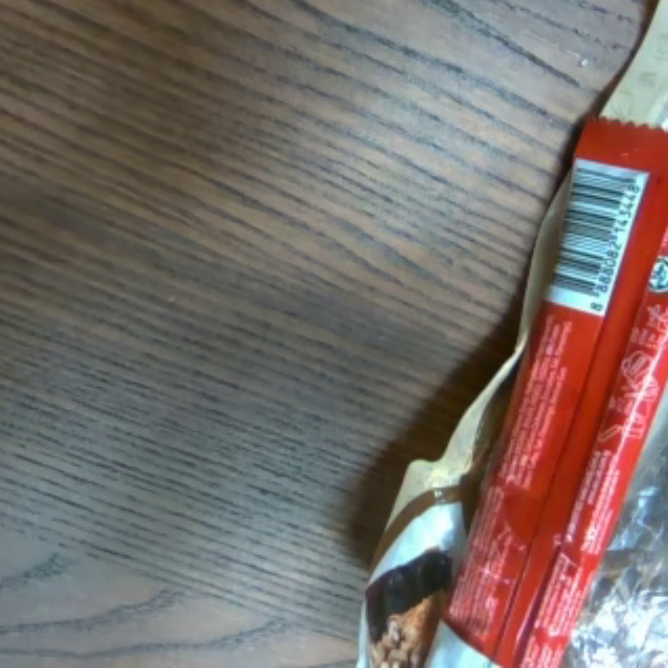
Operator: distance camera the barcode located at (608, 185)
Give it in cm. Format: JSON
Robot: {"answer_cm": 14.9}
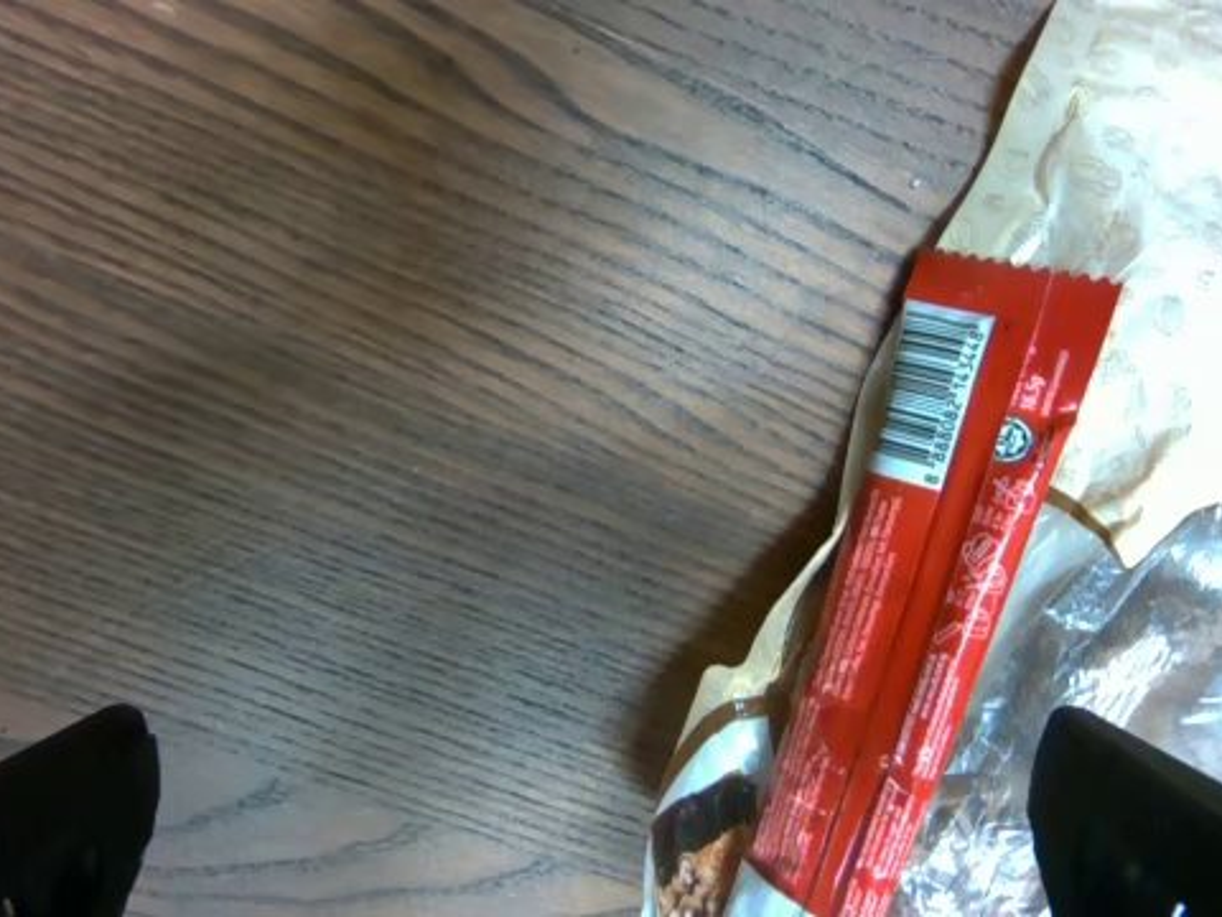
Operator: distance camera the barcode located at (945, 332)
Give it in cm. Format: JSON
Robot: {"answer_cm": 14.9}
